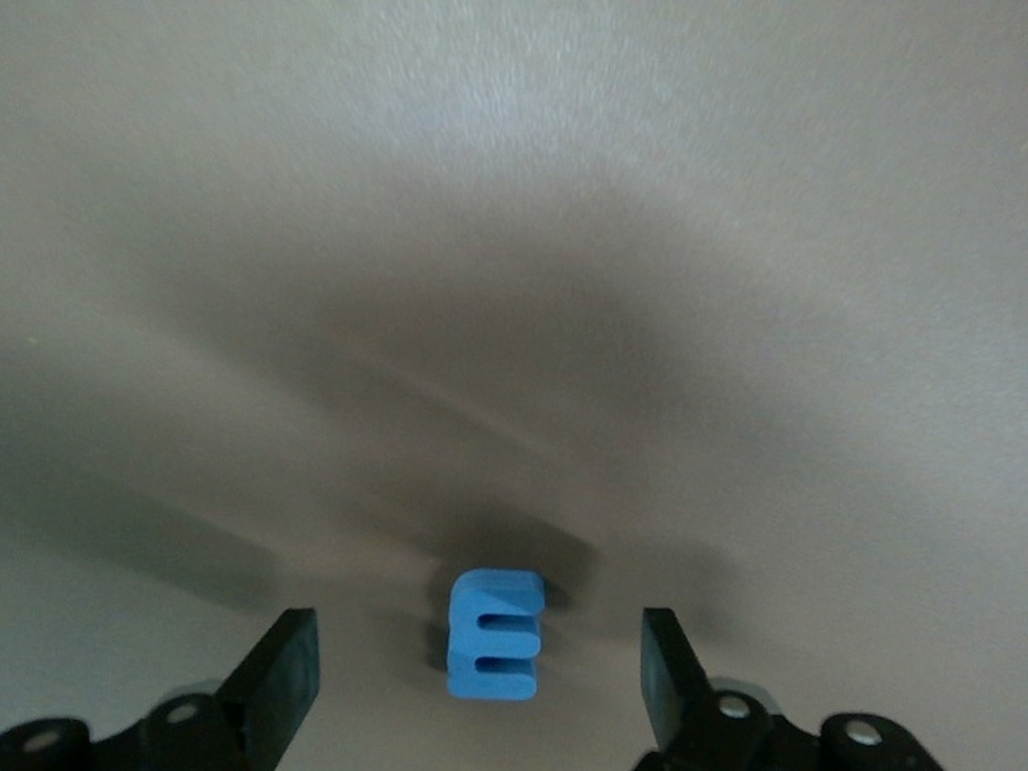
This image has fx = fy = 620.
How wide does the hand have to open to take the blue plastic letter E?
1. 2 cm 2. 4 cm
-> 1. 2 cm
